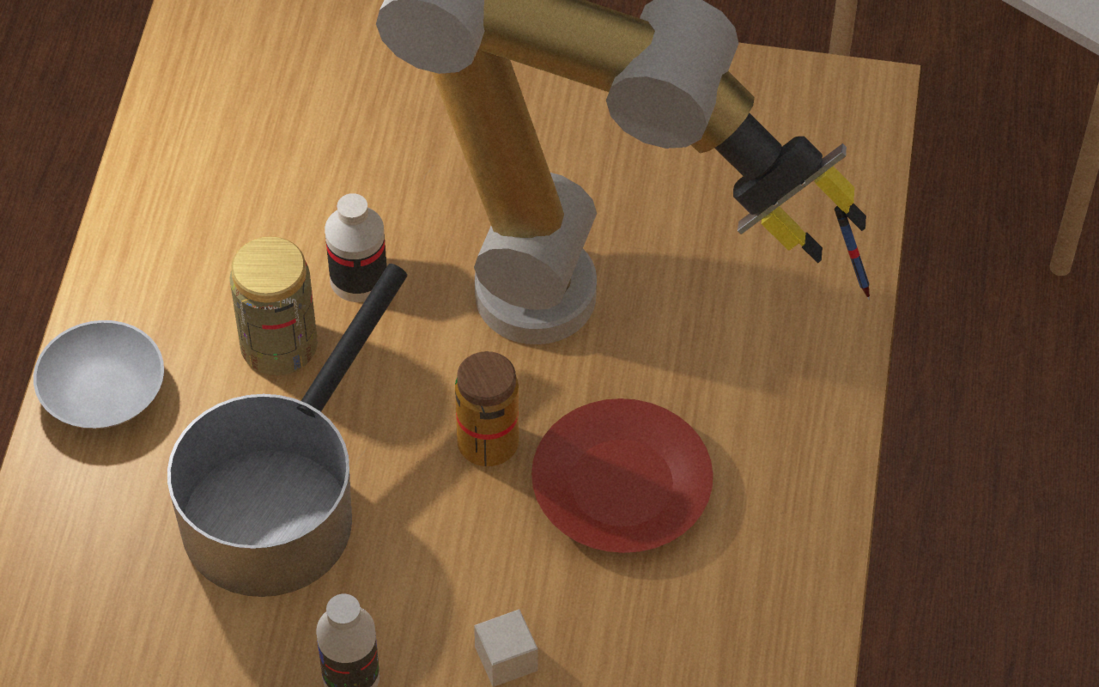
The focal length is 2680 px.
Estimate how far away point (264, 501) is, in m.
2.59
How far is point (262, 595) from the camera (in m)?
2.54
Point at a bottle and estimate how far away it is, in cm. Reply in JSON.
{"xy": [355, 248], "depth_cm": 266.1}
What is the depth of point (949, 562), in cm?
331.8
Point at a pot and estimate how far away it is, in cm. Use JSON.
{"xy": [272, 477], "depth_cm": 260.8}
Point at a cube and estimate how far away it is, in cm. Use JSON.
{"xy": [506, 647], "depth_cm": 245.6}
